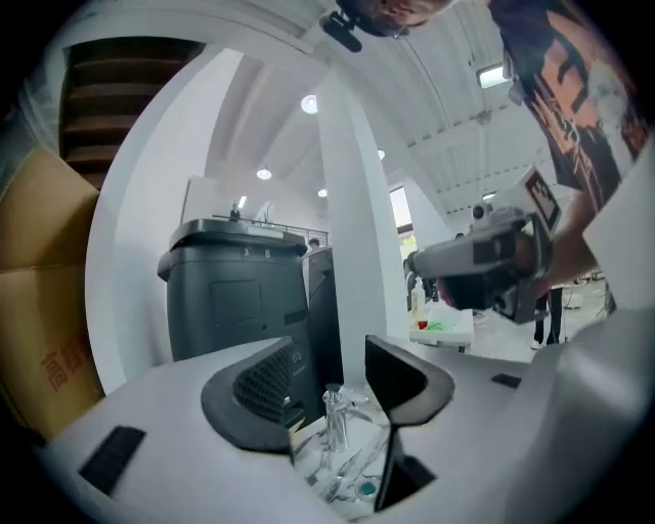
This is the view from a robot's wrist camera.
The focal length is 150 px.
What's the range from the camera to the point at 339,286? -> 67.6 cm
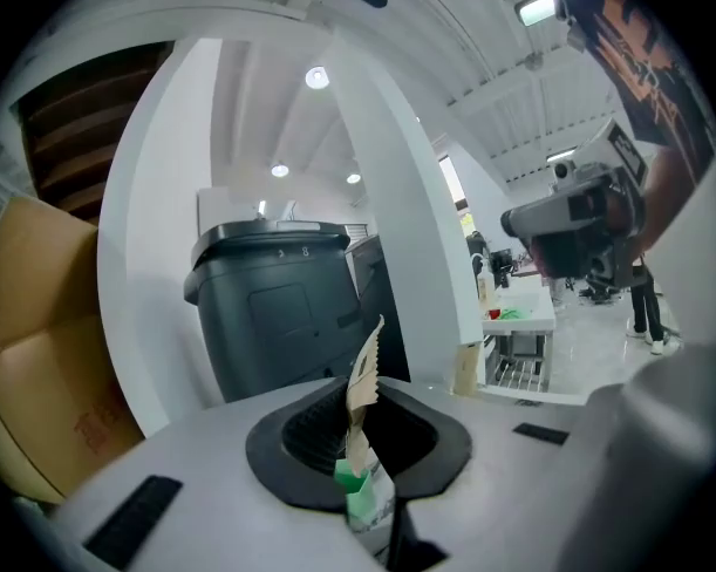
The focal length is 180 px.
What's the range from the camera to the point at 413,183? -> 50.9 cm
